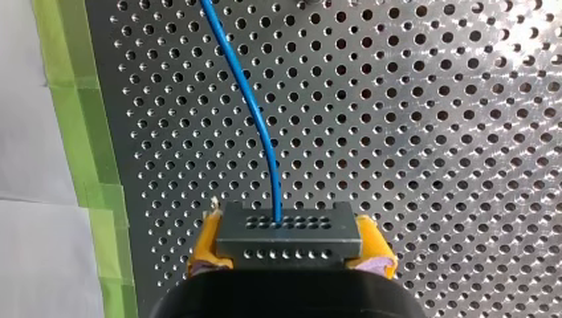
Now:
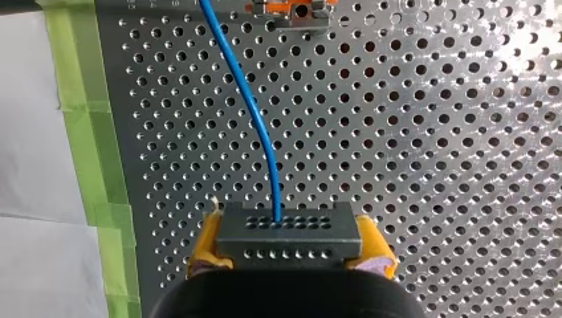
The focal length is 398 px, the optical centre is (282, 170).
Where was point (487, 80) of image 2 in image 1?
[488, 49]
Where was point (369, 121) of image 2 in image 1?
[366, 95]
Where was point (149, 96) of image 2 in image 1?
[138, 70]
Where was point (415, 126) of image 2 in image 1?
[414, 99]
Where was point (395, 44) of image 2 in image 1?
[394, 12]
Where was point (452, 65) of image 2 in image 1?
[452, 34]
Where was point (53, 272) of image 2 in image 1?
[45, 255]
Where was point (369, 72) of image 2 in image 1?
[366, 42]
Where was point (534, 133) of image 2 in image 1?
[537, 104]
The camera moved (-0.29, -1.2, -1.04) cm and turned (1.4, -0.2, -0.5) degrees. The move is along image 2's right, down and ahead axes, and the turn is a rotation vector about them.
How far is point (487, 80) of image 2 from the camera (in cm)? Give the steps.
In image 1: (488, 49)
Lens distortion: small
With the camera's turn undone = (488, 49) rotated by (-1.4, 0.2, 0.5) degrees = (489, 61)
Parallax in y = 61 - 80 = -19 px
Pixels from centre = 61 - 170 = -109 px
Depth = (focal length × move down - pixels from centre × move ahead) / parallax = (398 × (-1.2) - (-109) × (-1.04)) / (-19) = (-477.6 - 113.36) / (-19) = -590.96 / (-19) = 31.1 cm
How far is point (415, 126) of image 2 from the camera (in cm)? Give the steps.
In image 1: (414, 99)
Lens distortion: small
With the camera's turn undone = (414, 99) rotated by (-1.4, 0.2, 0.5) degrees = (416, 110)
Parallax in y = 110 - 126 = -16 px
Pixels from centre = 110 - 170 = -60 px
Depth = (focal length × move down - pixels from centre × move ahead) / parallax = (398 × (-1.2) - (-60) × (-1.04)) / (-16) = (-477.6 - 62.4) / (-16) = -540 / (-16) = 33.8 cm
